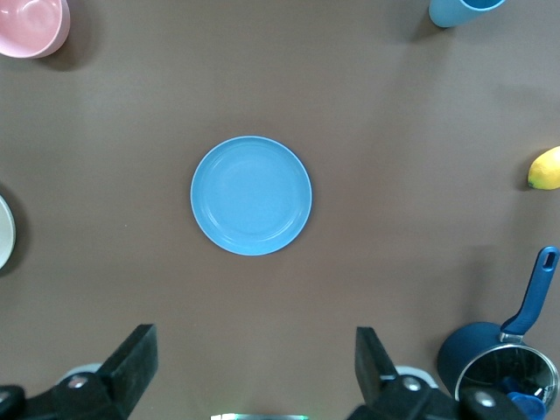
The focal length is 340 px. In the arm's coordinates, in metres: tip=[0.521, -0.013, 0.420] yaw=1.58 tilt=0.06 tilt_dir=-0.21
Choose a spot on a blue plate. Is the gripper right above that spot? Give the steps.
Blue plate: at (251, 196)
Where the gripper would land: (276, 203)
Offset right in the picture ≈ -0.042 m
Offset up in the picture ≈ 0.011 m
Picture right, in the arm's axes = (cos(yaw), sin(yaw)) = (cos(1.58), sin(1.58)) = (-0.009, 1.000)
Picture up, in the arm's axes = (-sin(yaw), cos(yaw)) = (-1.000, -0.009)
Move = offset right * picture right + offset up * picture up = -0.042 * (-0.009, 1.000) + 0.011 * (-1.000, -0.009) = (-0.011, -0.042) m
New position = tip + move = (0.521, -0.013) + (-0.011, -0.042) = (0.510, -0.055) m
Length of the move = sqrt((-0.011)^2 + (-0.042)^2) = 0.043 m
Lined up (within 0.02 m)? 0.043 >= 0.02, so no
